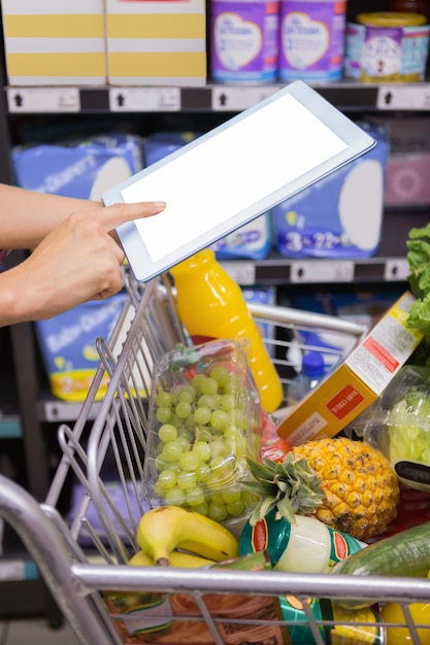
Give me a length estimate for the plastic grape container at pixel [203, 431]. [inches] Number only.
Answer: 6.4
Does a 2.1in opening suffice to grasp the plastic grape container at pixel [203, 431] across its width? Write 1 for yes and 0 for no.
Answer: 0
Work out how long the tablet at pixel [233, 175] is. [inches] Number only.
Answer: 9.6
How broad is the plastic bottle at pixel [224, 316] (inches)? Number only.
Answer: 3.0
